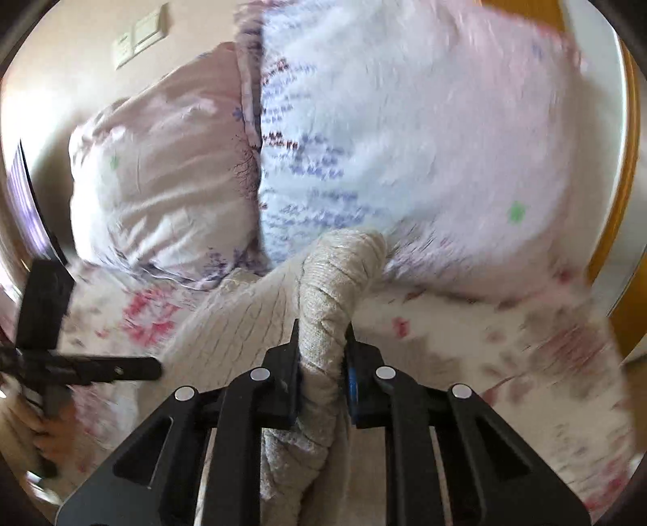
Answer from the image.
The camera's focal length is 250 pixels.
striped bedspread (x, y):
not in the image
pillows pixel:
(404, 121)
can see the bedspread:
yes
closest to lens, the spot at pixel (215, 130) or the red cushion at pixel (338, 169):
no red cushion in this image
